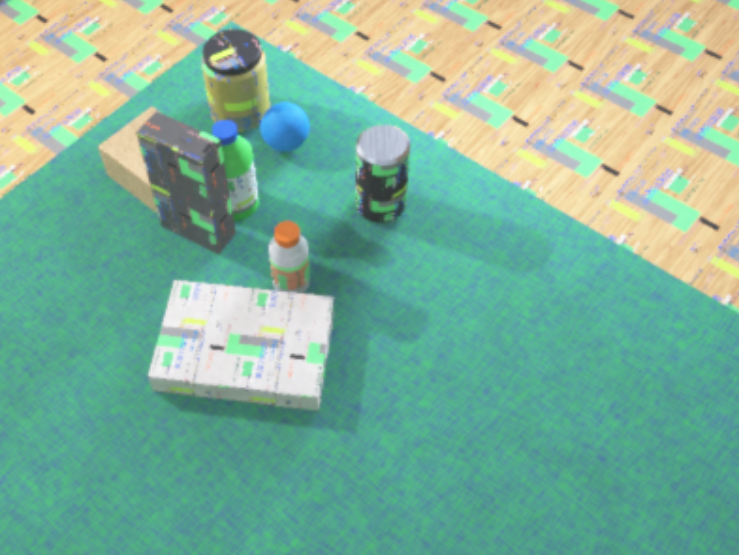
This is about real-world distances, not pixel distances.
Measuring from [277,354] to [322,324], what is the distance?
65mm

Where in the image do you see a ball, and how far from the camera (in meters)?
(284, 126), 1.239 meters

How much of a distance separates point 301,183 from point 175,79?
0.28 metres

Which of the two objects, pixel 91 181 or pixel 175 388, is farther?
pixel 91 181

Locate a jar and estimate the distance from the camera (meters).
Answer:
(235, 78), 1.224 meters

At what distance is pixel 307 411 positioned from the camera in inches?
42.16

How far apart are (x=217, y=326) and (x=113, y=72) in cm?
135.8

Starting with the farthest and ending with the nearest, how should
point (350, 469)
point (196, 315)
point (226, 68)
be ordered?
point (226, 68)
point (196, 315)
point (350, 469)

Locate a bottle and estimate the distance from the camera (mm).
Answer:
(290, 258), 1096 mm

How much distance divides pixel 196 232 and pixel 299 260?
0.16 m

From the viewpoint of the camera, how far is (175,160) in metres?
1.07

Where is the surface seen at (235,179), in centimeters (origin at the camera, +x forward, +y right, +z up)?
(115.6, -16.6, 12.2)

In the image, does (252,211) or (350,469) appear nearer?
(350,469)

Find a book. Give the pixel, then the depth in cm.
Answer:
[243,345], 107.9 cm

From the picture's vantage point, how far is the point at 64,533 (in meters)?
0.98

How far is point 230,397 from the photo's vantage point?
107.1 centimetres

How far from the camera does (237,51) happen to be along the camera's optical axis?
4.029 feet

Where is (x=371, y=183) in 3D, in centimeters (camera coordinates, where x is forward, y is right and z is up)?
(115.7, 0.2, 11.6)

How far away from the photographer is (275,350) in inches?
42.33

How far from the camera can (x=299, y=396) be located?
1.04 meters

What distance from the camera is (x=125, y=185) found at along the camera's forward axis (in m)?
1.24
